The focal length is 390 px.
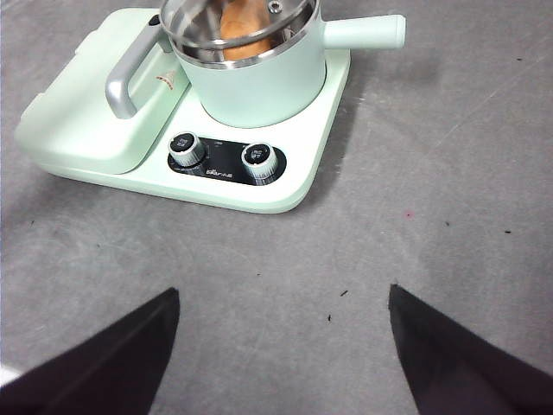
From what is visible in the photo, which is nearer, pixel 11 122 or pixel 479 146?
pixel 479 146

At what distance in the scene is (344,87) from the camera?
510mm

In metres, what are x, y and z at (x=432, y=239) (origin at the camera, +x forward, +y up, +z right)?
(0.377, -0.032, 0.144)

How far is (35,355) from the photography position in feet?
1.29

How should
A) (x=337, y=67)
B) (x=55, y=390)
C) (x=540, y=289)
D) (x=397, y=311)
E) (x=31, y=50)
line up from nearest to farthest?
(x=55, y=390) < (x=397, y=311) < (x=540, y=289) < (x=337, y=67) < (x=31, y=50)

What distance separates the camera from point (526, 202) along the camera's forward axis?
379 mm

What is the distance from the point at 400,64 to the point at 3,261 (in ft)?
1.80

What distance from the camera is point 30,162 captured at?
0.55 meters

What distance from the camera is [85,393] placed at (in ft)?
0.25

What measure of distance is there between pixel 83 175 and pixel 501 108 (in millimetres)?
483

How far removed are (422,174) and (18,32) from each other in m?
0.82

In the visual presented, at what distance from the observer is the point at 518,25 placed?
0.51 metres

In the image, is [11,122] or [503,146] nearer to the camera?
[503,146]

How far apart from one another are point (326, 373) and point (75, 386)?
0.29m

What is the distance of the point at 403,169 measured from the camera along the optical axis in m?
0.43

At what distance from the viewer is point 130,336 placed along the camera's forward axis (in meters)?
0.09

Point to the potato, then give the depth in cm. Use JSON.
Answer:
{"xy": [245, 24], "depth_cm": 38.3}

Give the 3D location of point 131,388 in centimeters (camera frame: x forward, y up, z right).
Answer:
(9.3, -4.3, -3.6)
